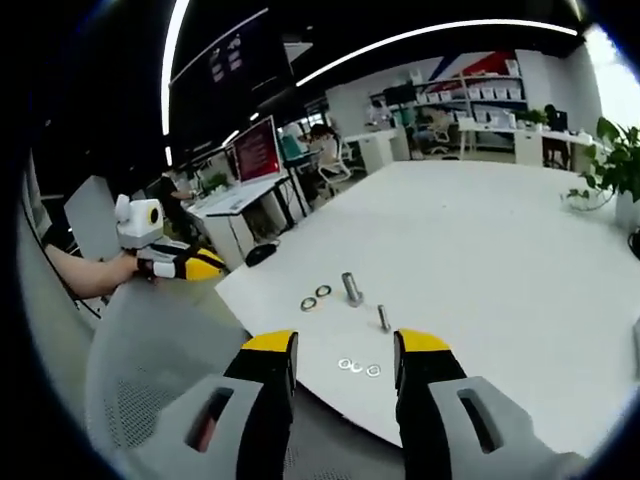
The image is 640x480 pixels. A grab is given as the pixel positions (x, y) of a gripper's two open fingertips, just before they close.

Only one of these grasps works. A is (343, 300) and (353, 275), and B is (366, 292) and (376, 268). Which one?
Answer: A

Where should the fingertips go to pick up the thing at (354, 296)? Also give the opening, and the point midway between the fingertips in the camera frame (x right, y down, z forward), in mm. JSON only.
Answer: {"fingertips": [[344, 296], [356, 279]], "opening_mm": 43, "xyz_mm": [24, 84, 367]}

